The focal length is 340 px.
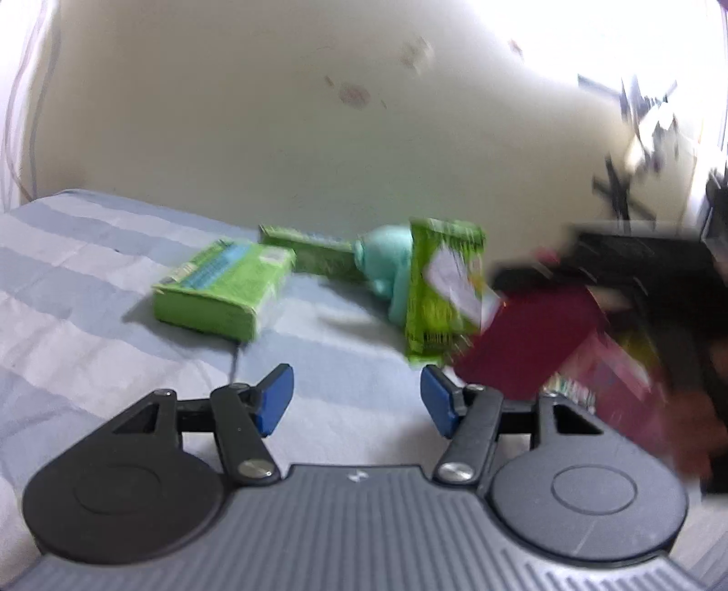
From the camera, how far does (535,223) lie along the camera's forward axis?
45.4 centimetres

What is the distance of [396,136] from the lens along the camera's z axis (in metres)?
0.39

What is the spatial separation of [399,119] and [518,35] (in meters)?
0.22

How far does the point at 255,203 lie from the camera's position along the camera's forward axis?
0.43m

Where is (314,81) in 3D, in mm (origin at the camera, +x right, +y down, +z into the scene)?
(-51, -262, 361)

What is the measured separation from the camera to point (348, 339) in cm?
30.9

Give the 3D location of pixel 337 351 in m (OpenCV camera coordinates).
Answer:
(-0.016, 0.050, 0.288)

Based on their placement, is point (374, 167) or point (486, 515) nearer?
point (486, 515)

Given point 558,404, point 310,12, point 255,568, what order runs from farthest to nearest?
1. point 310,12
2. point 558,404
3. point 255,568

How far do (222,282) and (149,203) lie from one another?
273 millimetres

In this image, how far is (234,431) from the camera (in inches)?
2.92

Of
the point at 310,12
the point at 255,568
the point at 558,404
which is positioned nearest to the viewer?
the point at 255,568

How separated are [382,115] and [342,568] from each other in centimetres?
43.4

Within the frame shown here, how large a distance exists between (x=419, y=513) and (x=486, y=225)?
0.46 metres

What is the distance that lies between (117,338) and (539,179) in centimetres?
53.5

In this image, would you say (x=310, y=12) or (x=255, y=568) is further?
(x=310, y=12)

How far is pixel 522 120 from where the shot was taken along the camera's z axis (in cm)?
38.6

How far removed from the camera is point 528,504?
4.7cm

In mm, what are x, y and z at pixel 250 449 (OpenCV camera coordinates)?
(-23, 35, 68)

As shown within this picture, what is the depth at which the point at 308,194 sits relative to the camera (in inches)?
16.84

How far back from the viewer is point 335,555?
1.61 inches

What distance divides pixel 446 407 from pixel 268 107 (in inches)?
16.07

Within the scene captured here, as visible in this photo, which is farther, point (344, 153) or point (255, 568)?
point (344, 153)
